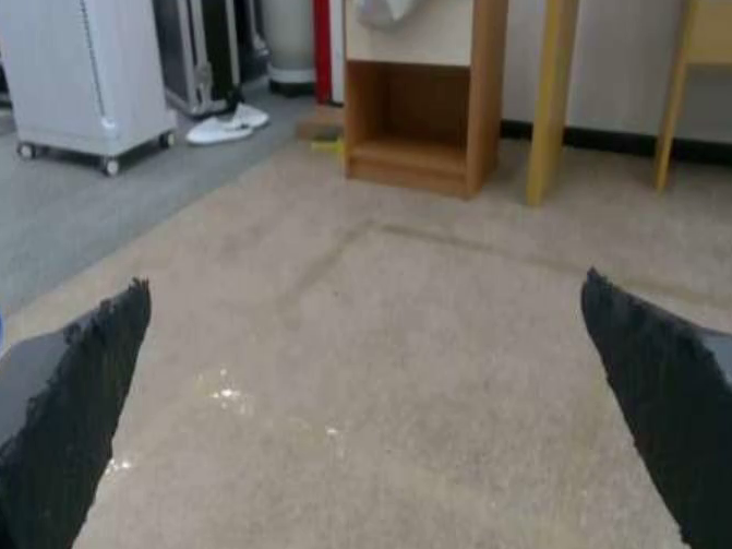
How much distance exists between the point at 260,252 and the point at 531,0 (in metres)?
1.101

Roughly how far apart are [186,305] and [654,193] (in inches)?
48.70

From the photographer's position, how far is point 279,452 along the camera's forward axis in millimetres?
796

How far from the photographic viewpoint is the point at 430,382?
3.012 feet

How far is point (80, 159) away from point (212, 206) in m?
0.771

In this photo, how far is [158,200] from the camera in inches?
62.84

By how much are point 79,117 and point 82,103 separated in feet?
0.153

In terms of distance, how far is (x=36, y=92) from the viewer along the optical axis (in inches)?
72.52

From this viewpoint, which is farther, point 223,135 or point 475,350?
point 223,135

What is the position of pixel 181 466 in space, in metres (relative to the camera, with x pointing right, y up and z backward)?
(-0.278, -0.216, -0.773)

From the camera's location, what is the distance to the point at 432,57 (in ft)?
4.706

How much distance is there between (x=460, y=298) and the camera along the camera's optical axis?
1123 mm

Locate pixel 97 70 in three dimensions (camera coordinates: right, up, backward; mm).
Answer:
(-877, 500, -1685)

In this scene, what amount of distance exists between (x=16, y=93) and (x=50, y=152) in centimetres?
20.5

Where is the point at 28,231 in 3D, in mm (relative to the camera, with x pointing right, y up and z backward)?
(-965, 92, -1448)

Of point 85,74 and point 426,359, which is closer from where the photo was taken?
point 426,359

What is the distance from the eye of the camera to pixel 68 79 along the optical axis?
1745 mm

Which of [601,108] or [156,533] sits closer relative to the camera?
[156,533]

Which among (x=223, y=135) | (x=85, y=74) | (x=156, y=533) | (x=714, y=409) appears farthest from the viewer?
(x=223, y=135)

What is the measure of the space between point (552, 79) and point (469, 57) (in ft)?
0.684

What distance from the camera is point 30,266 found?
1283mm

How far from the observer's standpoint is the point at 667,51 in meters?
1.650

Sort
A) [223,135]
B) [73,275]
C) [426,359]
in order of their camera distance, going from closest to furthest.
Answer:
[426,359], [73,275], [223,135]
